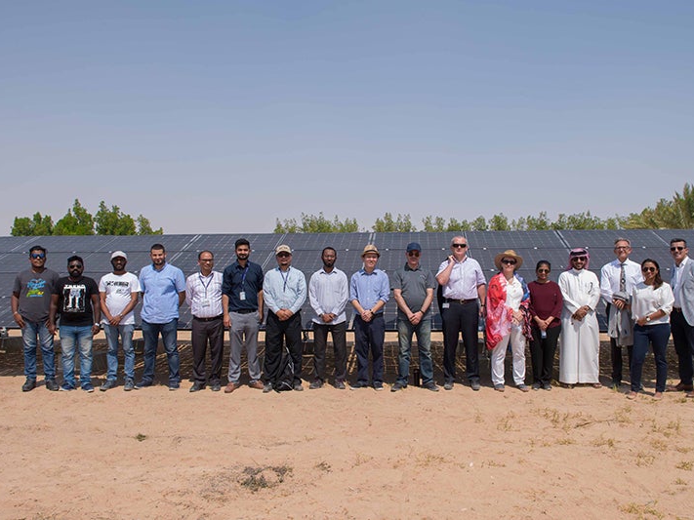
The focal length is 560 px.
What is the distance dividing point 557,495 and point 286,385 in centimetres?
434

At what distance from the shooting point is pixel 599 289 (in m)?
7.99

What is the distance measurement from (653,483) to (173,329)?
6171 millimetres

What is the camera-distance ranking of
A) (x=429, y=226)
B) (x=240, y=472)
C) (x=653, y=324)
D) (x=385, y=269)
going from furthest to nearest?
(x=429, y=226)
(x=385, y=269)
(x=653, y=324)
(x=240, y=472)

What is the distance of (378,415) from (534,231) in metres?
6.72

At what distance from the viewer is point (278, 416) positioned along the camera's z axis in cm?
699

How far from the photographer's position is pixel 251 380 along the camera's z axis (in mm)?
8352

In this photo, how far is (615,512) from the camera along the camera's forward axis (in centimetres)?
428

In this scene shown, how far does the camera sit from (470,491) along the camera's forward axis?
185 inches

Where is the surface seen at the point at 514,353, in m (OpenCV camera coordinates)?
(2.42, 1.35, 8.00)

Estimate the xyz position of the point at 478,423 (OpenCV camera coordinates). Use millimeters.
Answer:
(1538, 1914, 6503)

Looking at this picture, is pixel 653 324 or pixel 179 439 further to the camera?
pixel 653 324

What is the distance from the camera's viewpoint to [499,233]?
1195 cm

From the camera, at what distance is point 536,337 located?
7.93 meters

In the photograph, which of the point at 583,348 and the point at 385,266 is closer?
the point at 583,348

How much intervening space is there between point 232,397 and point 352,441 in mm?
2413

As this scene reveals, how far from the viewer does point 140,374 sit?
9612mm

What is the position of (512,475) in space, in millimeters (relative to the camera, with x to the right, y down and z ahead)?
(1494, 1942, 5007)

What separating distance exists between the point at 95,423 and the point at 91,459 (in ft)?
4.01

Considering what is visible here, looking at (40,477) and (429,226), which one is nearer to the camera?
(40,477)

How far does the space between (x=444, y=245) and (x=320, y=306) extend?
4.21 metres

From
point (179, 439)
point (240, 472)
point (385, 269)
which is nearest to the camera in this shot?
point (240, 472)

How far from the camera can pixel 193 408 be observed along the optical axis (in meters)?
7.37
